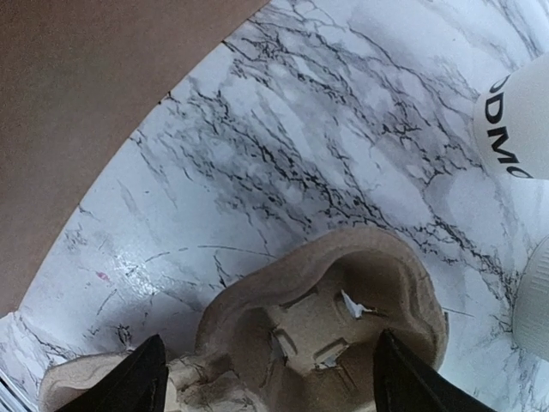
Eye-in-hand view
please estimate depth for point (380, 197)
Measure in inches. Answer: It's 6.0 inches away.
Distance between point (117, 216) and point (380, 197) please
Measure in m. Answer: They're about 0.140 metres apart.
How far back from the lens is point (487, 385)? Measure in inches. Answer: Point (487, 385) sits about 6.6 inches away.
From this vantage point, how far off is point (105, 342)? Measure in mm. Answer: Close to 144 millimetres.
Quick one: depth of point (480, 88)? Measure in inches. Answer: 6.2 inches or so.
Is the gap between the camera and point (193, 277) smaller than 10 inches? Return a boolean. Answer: True
